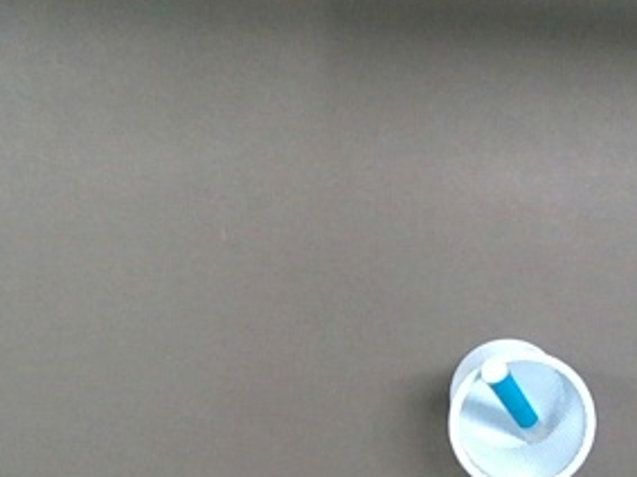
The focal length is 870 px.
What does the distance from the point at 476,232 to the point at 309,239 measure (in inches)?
4.67

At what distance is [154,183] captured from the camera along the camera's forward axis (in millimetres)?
639

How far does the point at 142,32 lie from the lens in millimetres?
642

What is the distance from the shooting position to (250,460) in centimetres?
63.0

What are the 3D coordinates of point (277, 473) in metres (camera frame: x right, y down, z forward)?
(-0.029, 0.173, 0.628)

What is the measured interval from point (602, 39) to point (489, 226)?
15.1 centimetres

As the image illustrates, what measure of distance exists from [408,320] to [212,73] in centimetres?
22.2

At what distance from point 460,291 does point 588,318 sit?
9.4 centimetres

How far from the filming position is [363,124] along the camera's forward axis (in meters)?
0.628

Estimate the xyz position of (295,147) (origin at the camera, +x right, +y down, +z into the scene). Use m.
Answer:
(-0.014, -0.063, 0.632)

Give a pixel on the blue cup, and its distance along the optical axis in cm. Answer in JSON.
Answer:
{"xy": [554, 446], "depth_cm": 54.8}

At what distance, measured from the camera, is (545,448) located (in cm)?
55.7

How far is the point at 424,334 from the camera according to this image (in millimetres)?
621

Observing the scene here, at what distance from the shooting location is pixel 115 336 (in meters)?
0.639

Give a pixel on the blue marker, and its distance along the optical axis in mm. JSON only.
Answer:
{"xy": [514, 394], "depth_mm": 552}

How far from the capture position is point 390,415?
622 millimetres
